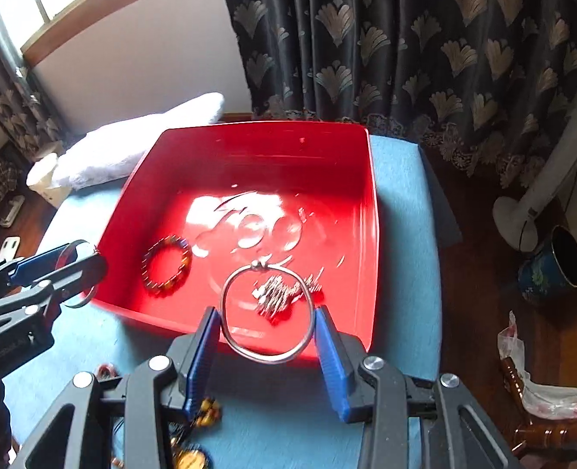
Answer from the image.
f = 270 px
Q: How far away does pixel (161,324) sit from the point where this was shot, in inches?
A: The depth is 6.5 in.
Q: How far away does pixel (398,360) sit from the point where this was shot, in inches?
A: The depth is 7.8 in.
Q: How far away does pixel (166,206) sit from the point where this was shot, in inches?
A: The depth is 12.1 in.
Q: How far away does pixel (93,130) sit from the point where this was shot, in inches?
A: The depth is 46.1 in.
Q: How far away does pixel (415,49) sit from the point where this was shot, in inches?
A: The depth is 21.8 in.
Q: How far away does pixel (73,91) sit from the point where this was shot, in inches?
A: The depth is 36.0 in.
